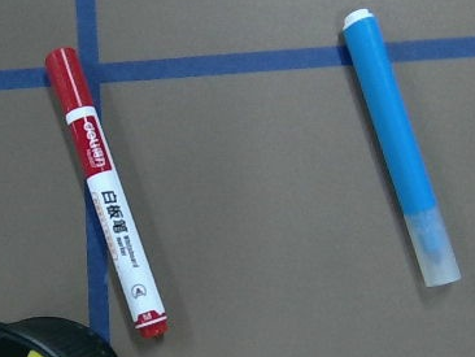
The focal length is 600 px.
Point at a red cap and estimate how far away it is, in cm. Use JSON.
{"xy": [69, 83], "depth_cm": 27.6}
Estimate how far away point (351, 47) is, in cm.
27.7
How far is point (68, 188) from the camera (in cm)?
29.1
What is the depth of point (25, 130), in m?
0.294
